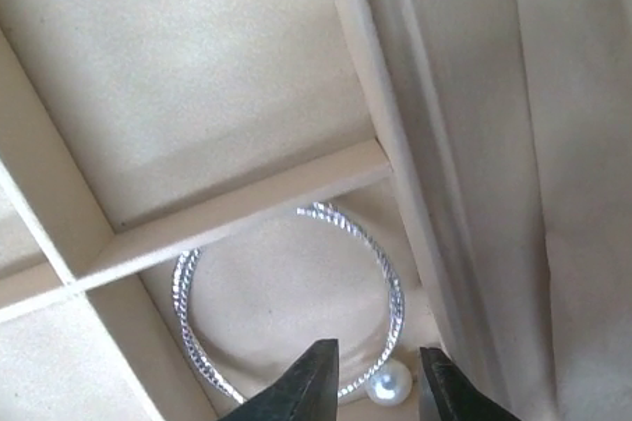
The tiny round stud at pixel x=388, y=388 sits 18 centimeters from the camera.
